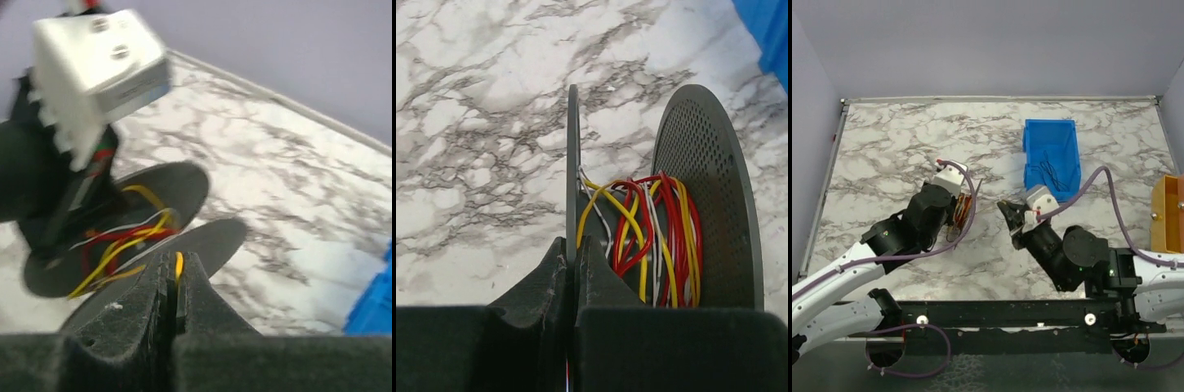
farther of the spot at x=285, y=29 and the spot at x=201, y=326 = The spot at x=285, y=29
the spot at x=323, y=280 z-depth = 544 millimetres
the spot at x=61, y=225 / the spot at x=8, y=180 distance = 44 millimetres
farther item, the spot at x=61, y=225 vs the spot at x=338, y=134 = The spot at x=338, y=134
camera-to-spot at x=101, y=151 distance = 218 millimetres
